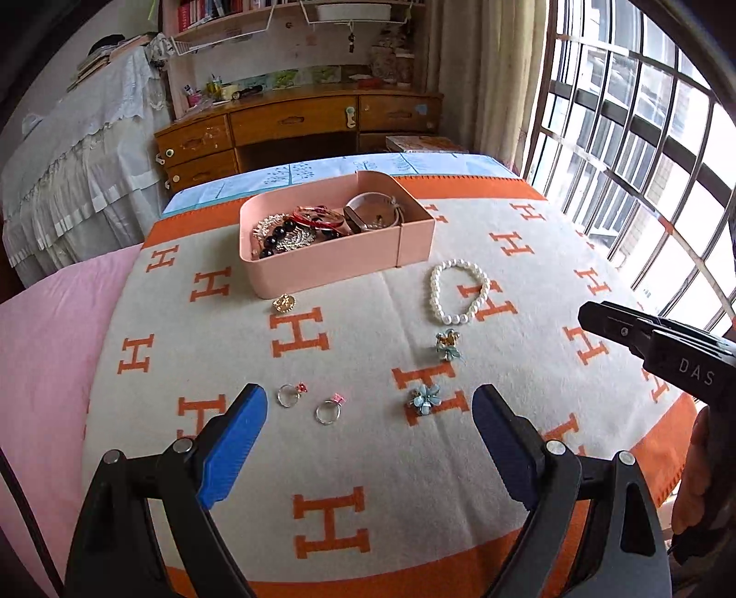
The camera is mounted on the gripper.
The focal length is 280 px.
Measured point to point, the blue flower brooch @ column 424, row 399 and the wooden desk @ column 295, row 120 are 1.071 meters apart.
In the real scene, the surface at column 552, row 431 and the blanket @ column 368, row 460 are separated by 0.139 meters, point to point.
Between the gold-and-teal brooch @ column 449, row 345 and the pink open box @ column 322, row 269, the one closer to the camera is the gold-and-teal brooch.
